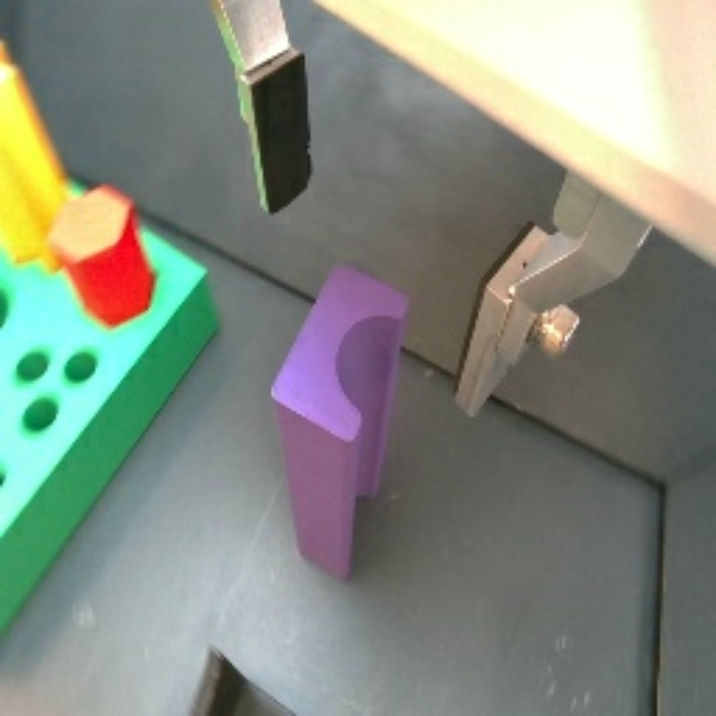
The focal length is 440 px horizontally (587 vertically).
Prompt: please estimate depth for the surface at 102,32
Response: 40.2 cm

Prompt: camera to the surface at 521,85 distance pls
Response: 7.6 cm

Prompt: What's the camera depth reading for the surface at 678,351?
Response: 29.3 cm

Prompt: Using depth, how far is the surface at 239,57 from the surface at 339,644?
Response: 24.2 cm

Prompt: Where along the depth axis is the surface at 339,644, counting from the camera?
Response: 26.5 cm

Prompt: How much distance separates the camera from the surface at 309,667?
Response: 25.9 cm

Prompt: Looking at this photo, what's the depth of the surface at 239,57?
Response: 13.1 cm

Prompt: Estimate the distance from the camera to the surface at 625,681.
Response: 26.1 cm

